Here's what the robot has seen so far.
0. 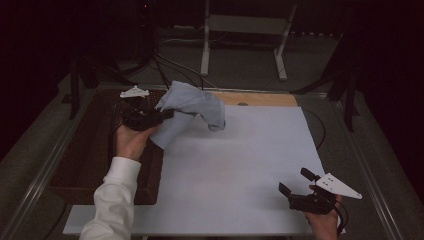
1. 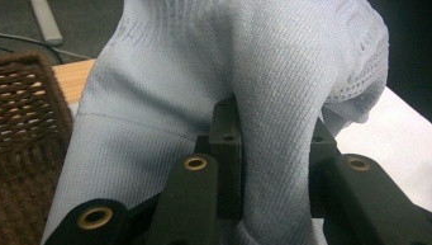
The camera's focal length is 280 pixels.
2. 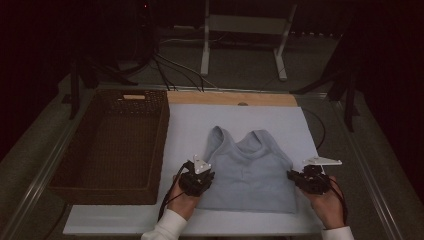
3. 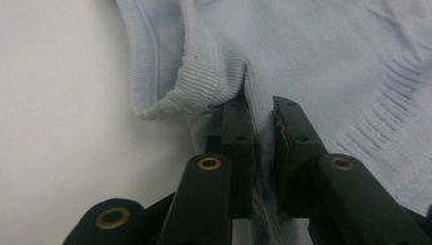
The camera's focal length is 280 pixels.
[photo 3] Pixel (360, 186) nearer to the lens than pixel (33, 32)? yes
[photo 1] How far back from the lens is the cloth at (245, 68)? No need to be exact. 85 millimetres
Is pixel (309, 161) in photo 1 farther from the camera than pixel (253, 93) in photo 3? no
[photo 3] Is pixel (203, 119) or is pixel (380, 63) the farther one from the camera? pixel (380, 63)
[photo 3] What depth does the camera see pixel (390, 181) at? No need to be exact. 131 millimetres
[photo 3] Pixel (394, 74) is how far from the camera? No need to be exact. 167 millimetres
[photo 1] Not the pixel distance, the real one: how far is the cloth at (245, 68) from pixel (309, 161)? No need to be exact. 34 millimetres
